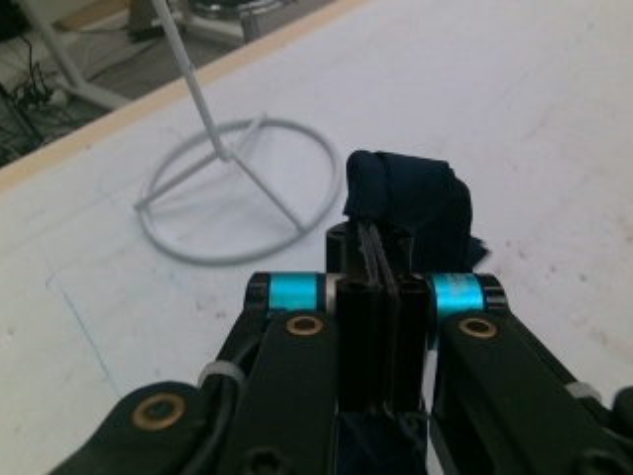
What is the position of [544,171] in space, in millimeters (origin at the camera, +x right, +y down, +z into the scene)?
(143, -42, 266)

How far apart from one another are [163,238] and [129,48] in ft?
6.875

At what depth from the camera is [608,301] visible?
20.7 cm

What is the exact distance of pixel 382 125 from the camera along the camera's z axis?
317 millimetres

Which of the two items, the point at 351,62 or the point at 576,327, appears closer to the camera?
the point at 576,327

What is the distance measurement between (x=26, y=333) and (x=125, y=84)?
1.817m

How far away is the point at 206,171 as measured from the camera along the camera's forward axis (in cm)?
31.1

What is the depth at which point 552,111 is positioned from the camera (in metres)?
0.302

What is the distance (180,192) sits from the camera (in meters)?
0.300

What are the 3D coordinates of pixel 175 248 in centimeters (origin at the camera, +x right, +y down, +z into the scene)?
(-8.6, 0.7, 26.3)

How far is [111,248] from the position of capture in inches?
10.81

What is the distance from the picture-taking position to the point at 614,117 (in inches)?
11.38

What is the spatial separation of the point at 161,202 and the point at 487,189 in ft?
0.706

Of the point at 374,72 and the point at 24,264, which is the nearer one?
the point at 24,264

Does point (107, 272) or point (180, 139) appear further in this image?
point (180, 139)

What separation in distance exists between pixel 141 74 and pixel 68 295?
1.844m

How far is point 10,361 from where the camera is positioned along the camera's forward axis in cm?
23.2
